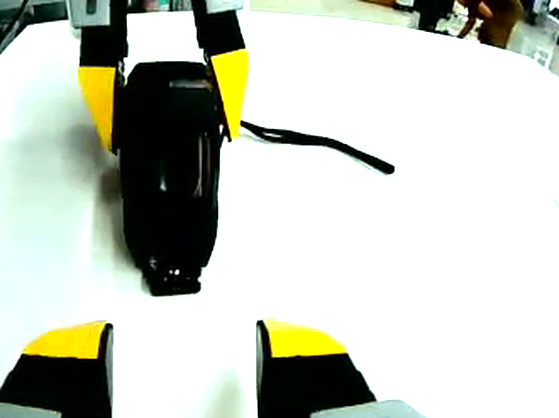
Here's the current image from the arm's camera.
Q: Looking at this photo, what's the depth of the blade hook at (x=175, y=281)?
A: Around 15.7 centimetres.
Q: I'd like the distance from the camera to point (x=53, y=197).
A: 18.2 centimetres or so.
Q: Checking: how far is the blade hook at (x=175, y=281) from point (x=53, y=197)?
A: Straight line: 9.8 centimetres.
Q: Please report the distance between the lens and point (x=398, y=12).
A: Point (x=398, y=12) sits about 393.1 centimetres away.
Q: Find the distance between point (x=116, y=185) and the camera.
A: Estimated at 20.1 centimetres.
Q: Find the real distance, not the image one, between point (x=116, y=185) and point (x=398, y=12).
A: My estimate is 475.1 centimetres.
